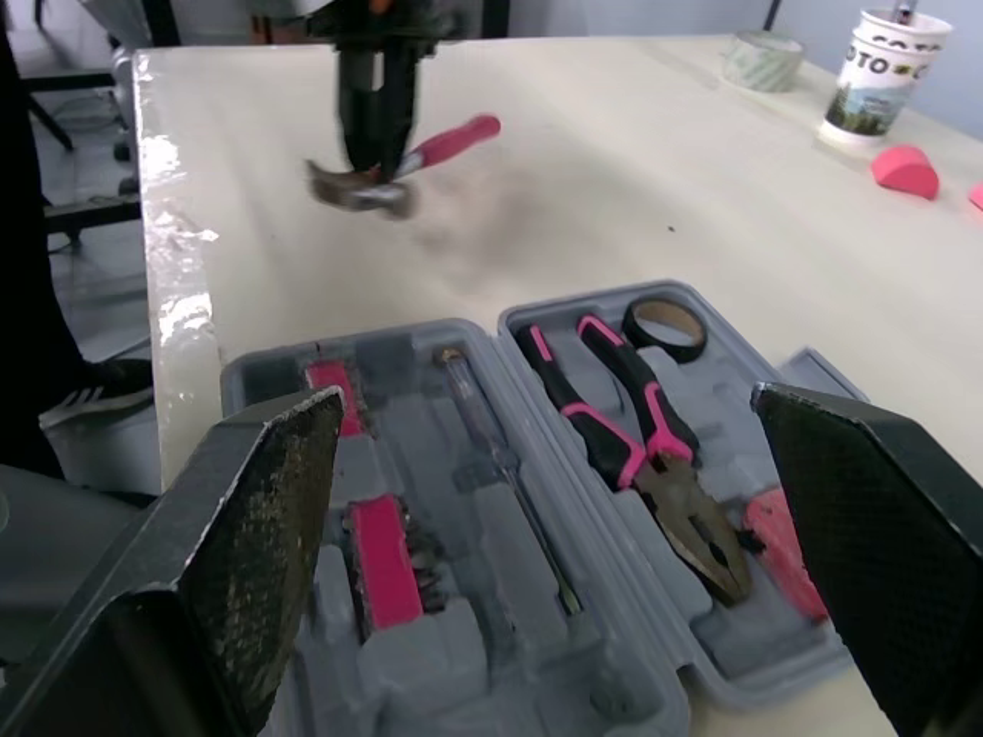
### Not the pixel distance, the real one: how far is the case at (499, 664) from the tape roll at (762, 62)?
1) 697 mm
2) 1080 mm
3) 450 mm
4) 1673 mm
1

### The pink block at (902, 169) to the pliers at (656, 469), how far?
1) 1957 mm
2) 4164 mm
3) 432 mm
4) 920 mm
3

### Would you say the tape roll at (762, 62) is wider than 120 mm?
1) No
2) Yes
1

